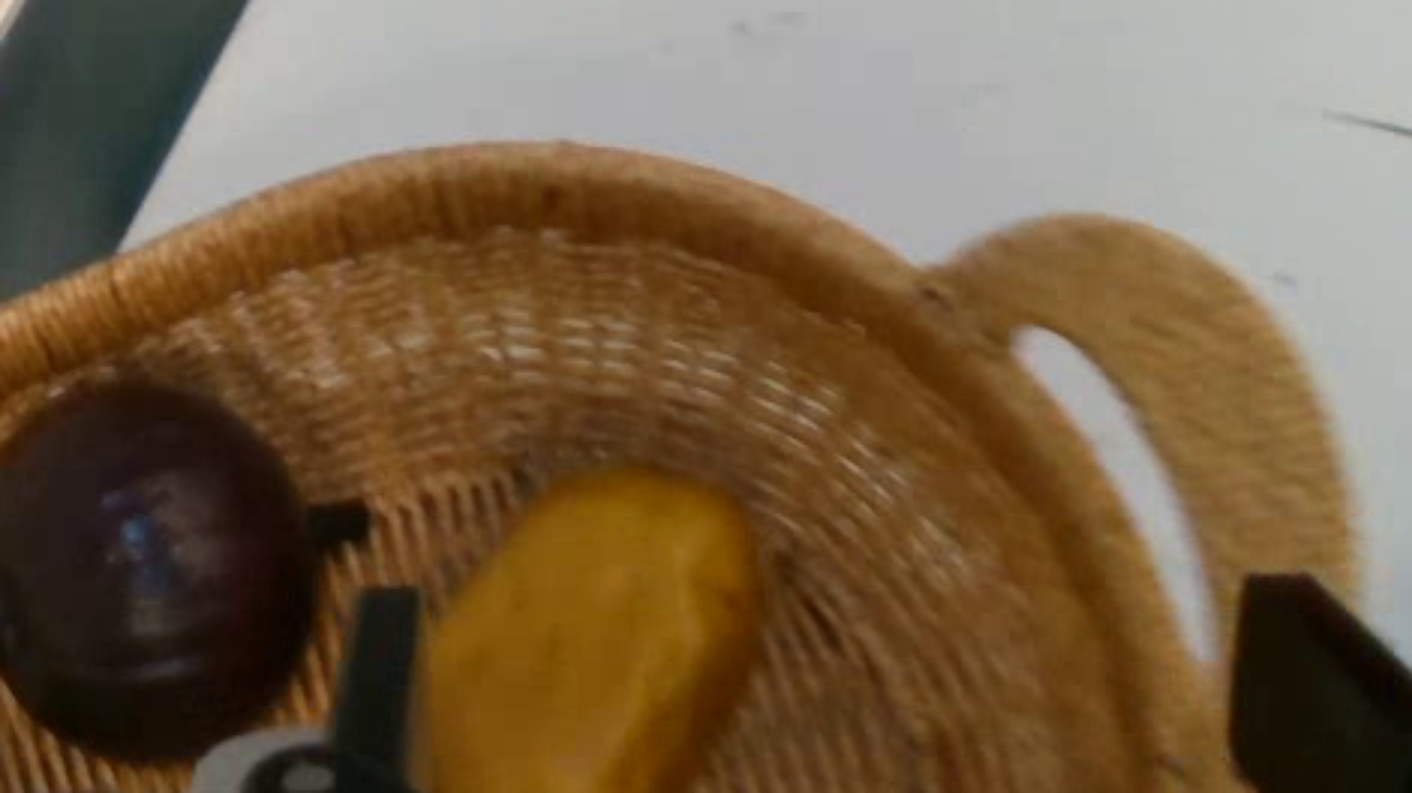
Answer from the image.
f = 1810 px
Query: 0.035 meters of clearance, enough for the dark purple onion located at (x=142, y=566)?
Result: no
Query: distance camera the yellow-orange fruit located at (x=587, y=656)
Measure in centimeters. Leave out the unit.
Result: 34.2
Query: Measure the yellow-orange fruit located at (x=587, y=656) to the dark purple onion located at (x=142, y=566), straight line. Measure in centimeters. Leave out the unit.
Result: 8.7
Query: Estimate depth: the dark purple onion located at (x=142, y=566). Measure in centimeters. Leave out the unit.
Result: 35.2
